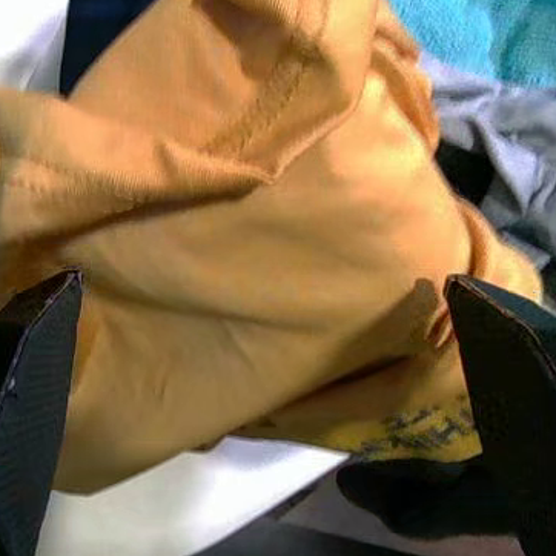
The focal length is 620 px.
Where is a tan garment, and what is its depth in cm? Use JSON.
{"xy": [263, 226], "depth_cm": 11.1}
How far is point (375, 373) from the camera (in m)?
0.125
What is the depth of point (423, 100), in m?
0.132
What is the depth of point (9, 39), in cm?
39.3
